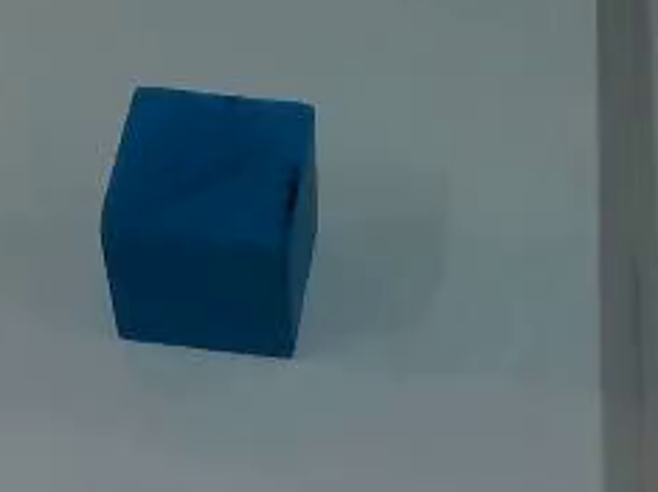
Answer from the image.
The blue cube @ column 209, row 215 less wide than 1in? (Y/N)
N
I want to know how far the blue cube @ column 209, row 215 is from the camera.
about 42.9cm
